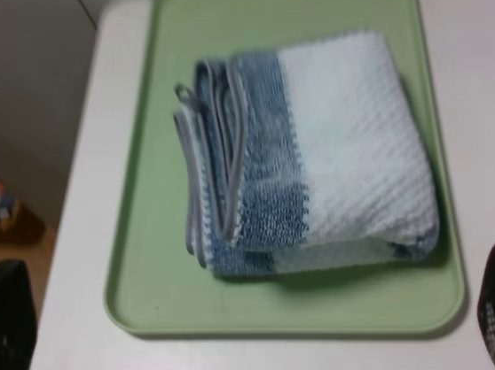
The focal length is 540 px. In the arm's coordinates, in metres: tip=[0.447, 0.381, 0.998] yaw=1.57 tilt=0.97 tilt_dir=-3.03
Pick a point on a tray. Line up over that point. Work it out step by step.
Tray: at (149, 238)
Spot straight below the gripper: below the image
Gap right in the image ~ -0.115 m
Gap up in the image ~ 0.134 m
Image right, in the arm's axes = (cos(yaw), sin(yaw)) = (cos(1.57), sin(1.57)) = (0.001, 1.000)
Image up, in the arm's axes = (-sin(yaw), cos(yaw)) = (-1.000, 0.001)
Move = gap right * image right + gap up * image up = -0.115 * (0.001, 1.000) + 0.134 * (-1.000, 0.001) = (-0.134, -0.115) m
Goal = tip + move = (0.447, 0.381) + (-0.134, -0.115) = (0.313, 0.266) m
Length of the move = sqrt((-0.134)**2 + (-0.115)**2) = 0.177 m
Lined up already (within 0.02 m)? 0.177 >= 0.02, so no
